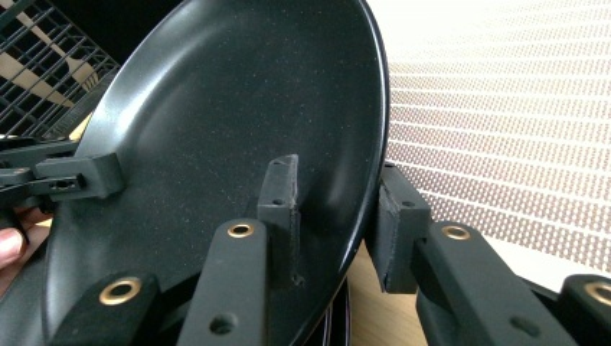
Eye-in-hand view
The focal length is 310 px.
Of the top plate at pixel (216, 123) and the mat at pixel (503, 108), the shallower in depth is the mat.
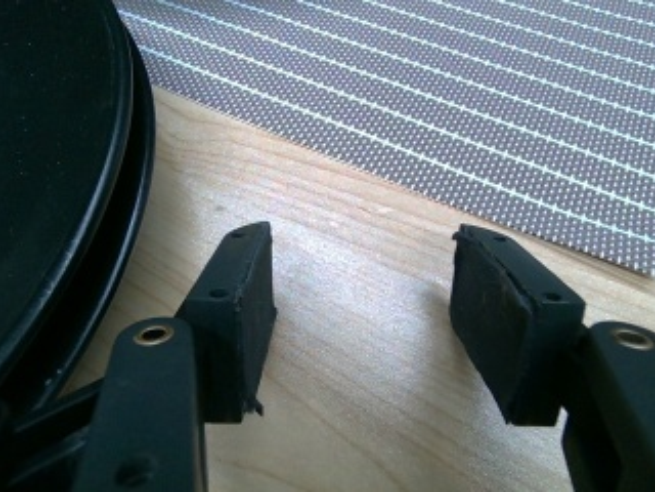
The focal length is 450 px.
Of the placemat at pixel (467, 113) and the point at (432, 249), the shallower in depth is the point at (432, 249).
